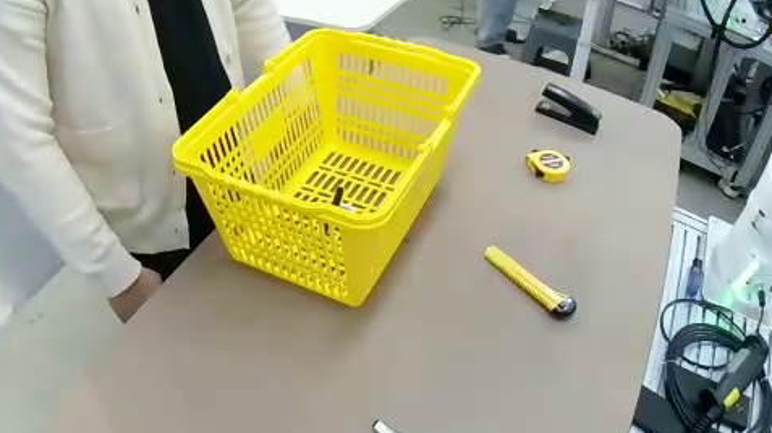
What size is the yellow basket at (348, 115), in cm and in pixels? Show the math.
Physical size ≈ 29.1 cm
Edges: (217, 106), (432, 192)
Size in pixels = √((432 - 217)² + (192 - 106)²) = 232 px
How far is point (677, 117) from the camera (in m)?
2.236
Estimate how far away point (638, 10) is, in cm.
323.3
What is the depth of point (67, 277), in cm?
198.2
